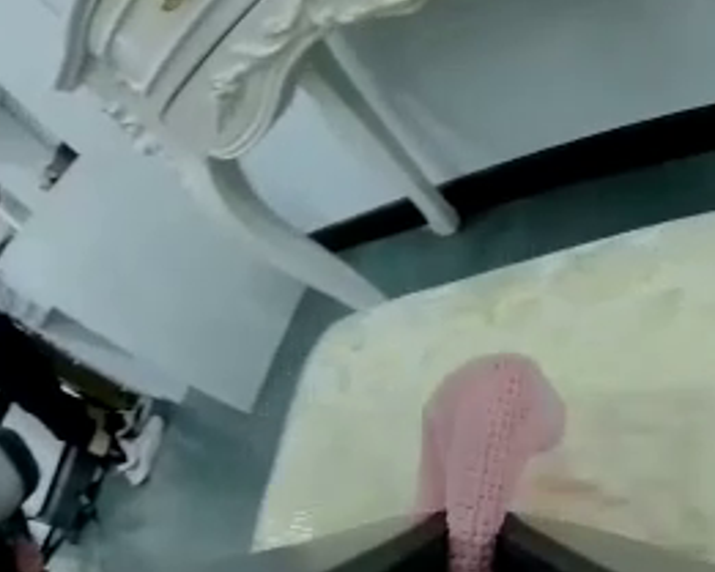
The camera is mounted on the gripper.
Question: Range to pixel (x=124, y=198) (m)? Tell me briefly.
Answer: The camera is separated from pixel (x=124, y=198) by 1.082 m.

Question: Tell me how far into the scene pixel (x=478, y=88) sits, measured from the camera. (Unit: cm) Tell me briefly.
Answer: The range from the camera to pixel (x=478, y=88) is 75.4 cm.

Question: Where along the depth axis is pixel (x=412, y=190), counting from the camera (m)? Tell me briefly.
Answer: The distance from the camera to pixel (x=412, y=190) is 0.916 m.

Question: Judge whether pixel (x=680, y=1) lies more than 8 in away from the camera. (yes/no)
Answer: Yes.

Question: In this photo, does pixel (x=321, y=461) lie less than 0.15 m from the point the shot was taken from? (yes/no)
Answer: No.

